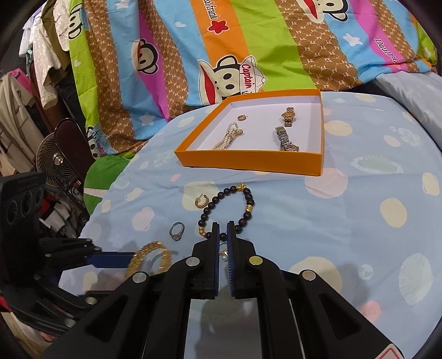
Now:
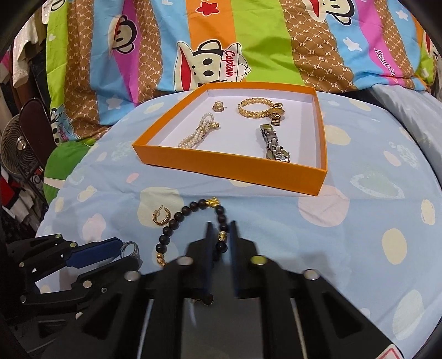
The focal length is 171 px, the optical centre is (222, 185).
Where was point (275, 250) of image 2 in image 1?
[288, 217]
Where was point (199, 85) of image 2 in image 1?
[223, 98]
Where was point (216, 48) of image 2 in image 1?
[233, 62]
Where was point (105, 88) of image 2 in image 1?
[137, 106]
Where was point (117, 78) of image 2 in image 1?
[147, 97]
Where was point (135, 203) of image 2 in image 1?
[179, 195]
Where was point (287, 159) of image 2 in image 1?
[296, 151]
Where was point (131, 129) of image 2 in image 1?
[168, 141]
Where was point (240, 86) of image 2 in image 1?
[258, 96]
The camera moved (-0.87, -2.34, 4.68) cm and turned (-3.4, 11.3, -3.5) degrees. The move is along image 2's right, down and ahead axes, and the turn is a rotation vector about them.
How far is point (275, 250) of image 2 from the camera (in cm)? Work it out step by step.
Match in image 1: (288, 217)
Lens distortion: too large to triangulate
Depth ≈ 11.1 cm
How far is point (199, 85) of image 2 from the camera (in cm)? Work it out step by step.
Match in image 1: (223, 98)
Lens distortion: too large to triangulate
Depth ≈ 40.6 cm
